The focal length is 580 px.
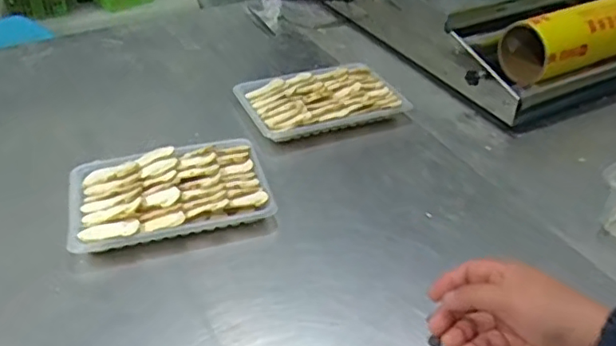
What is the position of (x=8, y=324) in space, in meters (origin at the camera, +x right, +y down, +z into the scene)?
(-0.270, 0.136, 0.527)

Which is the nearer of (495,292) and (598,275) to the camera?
(495,292)

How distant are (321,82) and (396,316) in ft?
1.247

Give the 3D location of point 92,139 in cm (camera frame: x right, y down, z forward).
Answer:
(-28.1, -4.3, 76.4)

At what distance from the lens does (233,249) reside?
58.5cm

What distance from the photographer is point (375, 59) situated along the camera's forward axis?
3.000ft

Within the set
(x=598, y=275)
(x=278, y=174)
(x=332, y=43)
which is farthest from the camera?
(x=332, y=43)

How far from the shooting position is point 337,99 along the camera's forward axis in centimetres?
78.3

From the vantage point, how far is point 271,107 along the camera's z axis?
0.754 m

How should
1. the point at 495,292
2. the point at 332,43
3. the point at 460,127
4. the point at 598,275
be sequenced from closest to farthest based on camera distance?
the point at 495,292
the point at 598,275
the point at 460,127
the point at 332,43

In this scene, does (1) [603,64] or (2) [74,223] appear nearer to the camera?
(2) [74,223]

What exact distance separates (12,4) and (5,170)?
1.545m

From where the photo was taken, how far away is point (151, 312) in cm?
53.0

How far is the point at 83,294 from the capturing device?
1.808ft

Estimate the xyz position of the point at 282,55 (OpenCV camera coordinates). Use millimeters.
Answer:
(-41, -192, 955)

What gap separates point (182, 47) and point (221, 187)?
418mm

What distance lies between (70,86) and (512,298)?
2.169 ft

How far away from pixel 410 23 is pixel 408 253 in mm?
517

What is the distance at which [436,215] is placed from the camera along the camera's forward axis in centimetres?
62.9

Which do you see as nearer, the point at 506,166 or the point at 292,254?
the point at 292,254

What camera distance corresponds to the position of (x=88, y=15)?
2.030 metres

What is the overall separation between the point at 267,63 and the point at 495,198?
17.35 inches

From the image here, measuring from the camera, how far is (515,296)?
46.6 centimetres
